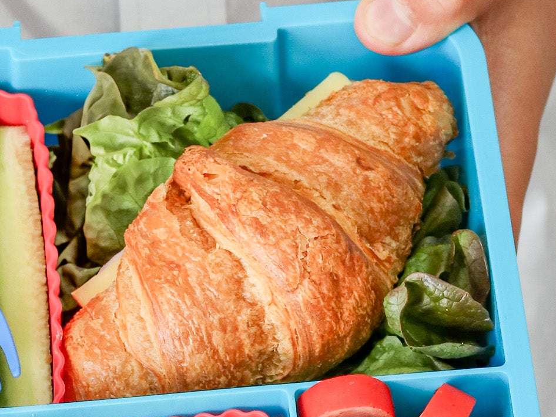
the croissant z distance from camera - 45.8 cm
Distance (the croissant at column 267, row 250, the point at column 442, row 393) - 5.9 cm
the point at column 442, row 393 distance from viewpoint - 43.7 cm
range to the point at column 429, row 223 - 49.3 cm
